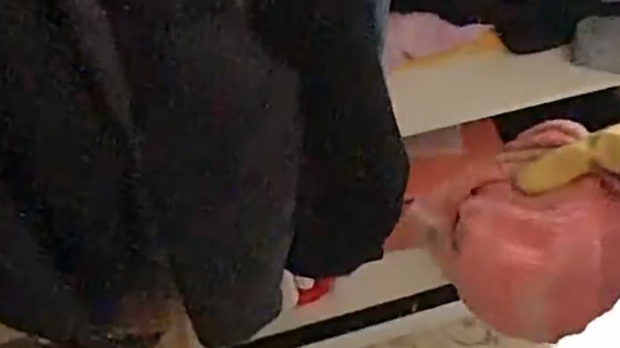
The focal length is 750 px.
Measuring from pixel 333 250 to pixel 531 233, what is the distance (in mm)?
530

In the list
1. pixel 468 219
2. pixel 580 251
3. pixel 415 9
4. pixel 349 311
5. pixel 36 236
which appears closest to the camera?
pixel 580 251

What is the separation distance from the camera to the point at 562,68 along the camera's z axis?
1.080m

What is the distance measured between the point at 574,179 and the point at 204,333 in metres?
0.681

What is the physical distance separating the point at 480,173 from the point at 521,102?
0.119 metres

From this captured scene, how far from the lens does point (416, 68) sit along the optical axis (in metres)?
1.048

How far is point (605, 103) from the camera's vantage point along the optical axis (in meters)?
1.100

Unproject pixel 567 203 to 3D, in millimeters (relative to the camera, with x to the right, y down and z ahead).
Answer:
(168, 19, 476)

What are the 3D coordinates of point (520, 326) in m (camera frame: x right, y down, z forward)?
(0.138, 0.100, 0.478)

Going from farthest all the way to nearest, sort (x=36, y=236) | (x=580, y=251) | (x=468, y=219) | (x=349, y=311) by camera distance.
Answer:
(x=349, y=311), (x=36, y=236), (x=468, y=219), (x=580, y=251)

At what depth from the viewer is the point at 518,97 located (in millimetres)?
1073

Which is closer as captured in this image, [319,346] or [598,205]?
[598,205]

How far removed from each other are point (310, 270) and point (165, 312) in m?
0.210

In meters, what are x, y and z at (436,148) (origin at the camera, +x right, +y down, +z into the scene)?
(0.185, -0.037, 1.085)

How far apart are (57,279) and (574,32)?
0.790 metres

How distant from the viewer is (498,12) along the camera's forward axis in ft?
3.441

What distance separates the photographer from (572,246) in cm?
45.7

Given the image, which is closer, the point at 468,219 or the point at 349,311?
the point at 468,219

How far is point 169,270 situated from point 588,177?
24.85 inches

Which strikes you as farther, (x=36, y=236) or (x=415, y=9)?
(x=415, y=9)

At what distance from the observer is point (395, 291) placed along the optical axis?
1300mm

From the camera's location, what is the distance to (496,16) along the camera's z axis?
3.448 feet

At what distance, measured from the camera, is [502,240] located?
47.8 centimetres
